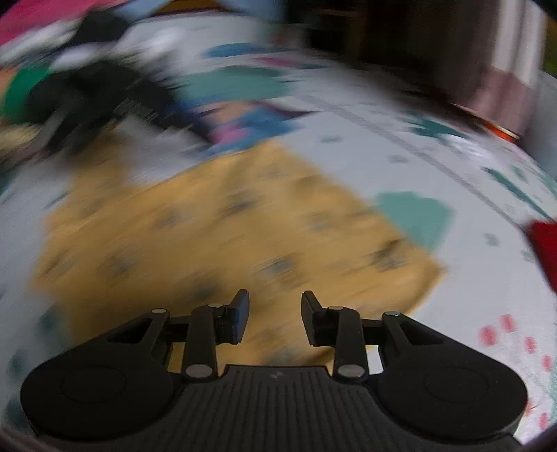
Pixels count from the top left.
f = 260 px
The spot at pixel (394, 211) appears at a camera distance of 28 centimeters.
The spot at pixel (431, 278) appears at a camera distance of 22 centimeters.
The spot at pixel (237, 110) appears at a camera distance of 42 centimeters.
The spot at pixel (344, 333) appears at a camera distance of 8 centimeters.
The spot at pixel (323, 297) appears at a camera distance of 20 centimeters.
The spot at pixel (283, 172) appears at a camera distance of 31 centimeters.
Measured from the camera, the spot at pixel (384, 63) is 86 centimeters away.
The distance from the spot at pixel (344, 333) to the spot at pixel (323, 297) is 13 centimeters.
